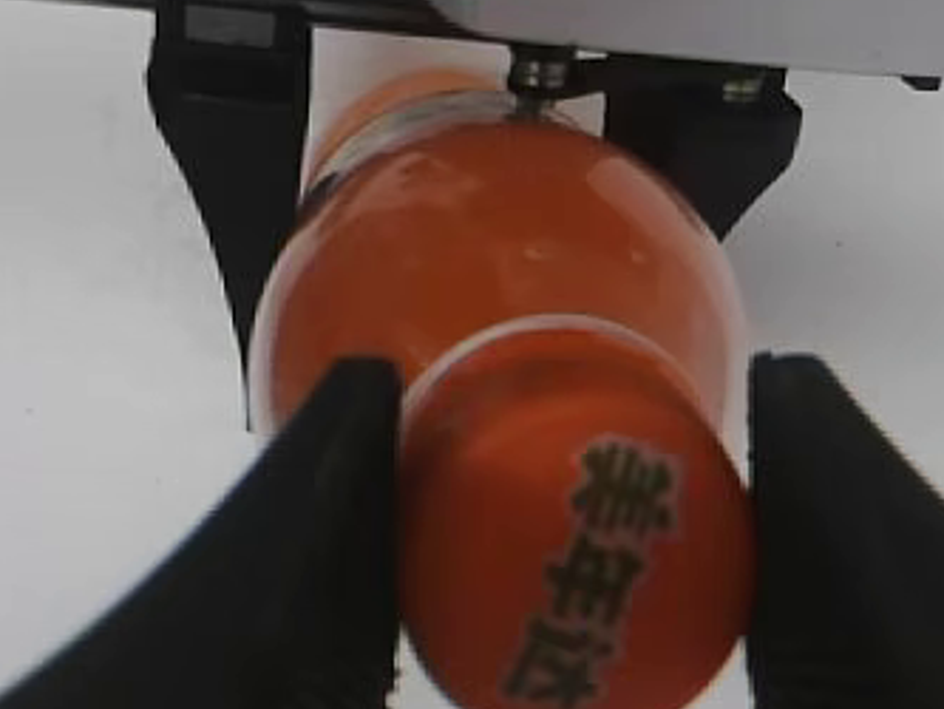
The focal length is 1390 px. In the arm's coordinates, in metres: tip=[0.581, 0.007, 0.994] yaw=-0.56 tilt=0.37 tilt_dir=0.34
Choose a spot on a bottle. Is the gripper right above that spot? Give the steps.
Bottle: at (582, 438)
Where the gripper would land: (579, 467)
Offset right in the picture ≈ -0.003 m
Offset up in the picture ≈ 0.007 m
Picture right, in the arm's axes = (cos(yaw), sin(yaw)) = (cos(-0.56), sin(-0.56)) = (0.847, -0.531)
Picture up, in the arm's axes = (-sin(yaw), cos(yaw)) = (0.531, 0.847)
Move = offset right · picture right + offset up · picture up = -0.003 · (0.847, -0.531) + 0.007 · (0.531, 0.847) = (0.001, 0.008) m
Goal = tip + move = (0.581, 0.007) + (0.001, 0.008) = (0.582, 0.015) m
Distance to move = √(0.001² + 0.008²) = 0.008 m
Lined up (within 0.02 m)? 0.008 < 0.02, so yes
